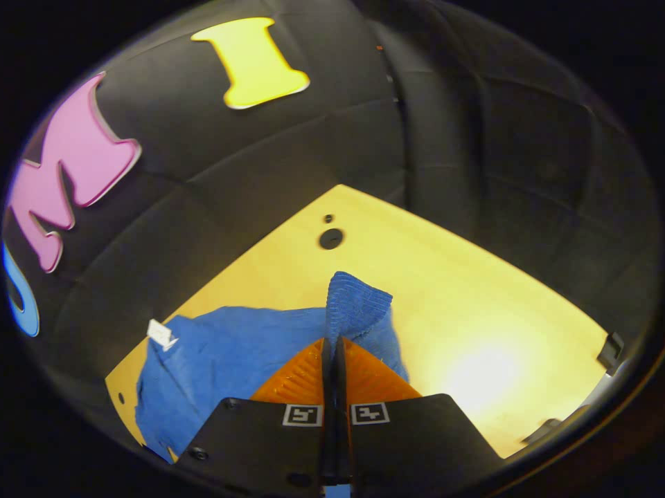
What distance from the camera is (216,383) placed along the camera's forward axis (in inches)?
10.00

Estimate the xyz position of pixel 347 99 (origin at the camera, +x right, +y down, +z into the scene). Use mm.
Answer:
(36, -381, 389)

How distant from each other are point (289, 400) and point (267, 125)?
428 mm

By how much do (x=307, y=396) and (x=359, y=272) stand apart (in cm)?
28.1

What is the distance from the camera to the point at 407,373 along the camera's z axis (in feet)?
0.70

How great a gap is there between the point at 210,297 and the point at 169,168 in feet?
1.01

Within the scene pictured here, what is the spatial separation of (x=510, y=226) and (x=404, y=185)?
0.44 m

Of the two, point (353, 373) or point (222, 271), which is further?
point (222, 271)

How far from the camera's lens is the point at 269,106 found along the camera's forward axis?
30.4 cm

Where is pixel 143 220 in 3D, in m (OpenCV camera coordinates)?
(-0.328, -0.059, 0.280)

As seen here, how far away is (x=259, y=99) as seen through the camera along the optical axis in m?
0.28

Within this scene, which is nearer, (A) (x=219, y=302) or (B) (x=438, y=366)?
(B) (x=438, y=366)

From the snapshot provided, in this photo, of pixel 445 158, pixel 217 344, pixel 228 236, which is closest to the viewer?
pixel 217 344

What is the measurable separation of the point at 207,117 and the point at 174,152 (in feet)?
0.27

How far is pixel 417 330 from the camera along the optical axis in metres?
0.25

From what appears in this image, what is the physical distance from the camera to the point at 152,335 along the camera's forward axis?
35.0 centimetres

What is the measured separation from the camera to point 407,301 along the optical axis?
0.28 m

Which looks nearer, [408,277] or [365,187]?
[408,277]

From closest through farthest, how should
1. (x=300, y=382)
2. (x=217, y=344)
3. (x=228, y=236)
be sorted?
(x=300, y=382), (x=217, y=344), (x=228, y=236)

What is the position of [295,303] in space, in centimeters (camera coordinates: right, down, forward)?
(-5.9, 9.8, 33.9)

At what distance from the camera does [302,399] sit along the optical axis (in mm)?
72

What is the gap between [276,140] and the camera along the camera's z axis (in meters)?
0.36

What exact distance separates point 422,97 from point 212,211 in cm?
63.4
